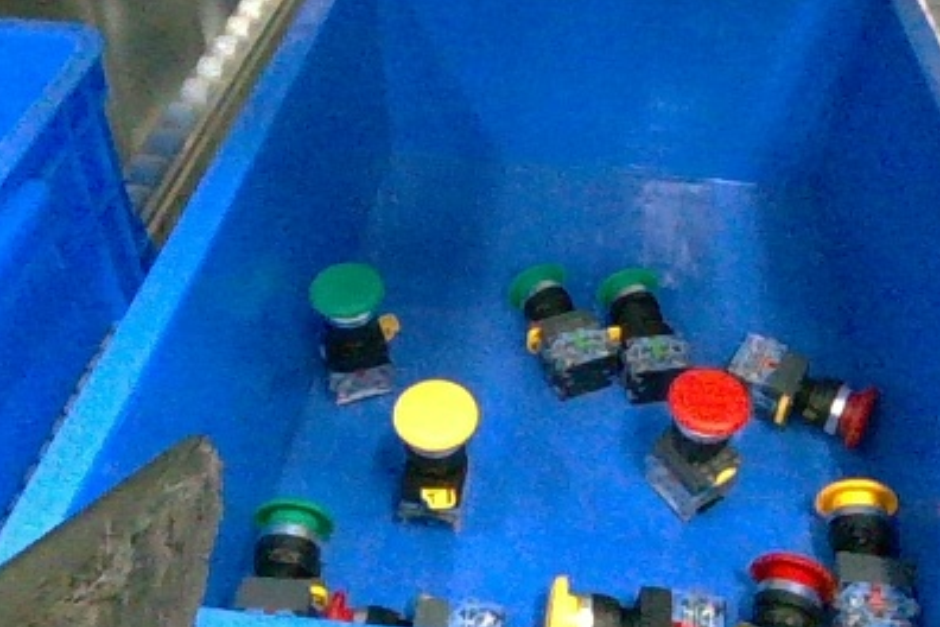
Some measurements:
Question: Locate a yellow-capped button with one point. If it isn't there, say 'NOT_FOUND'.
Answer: <437, 414>

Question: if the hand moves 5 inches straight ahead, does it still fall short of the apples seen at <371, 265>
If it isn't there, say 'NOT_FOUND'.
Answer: NOT_FOUND

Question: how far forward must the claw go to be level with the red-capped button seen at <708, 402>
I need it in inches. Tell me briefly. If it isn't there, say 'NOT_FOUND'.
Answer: 11 inches from the fingertips.

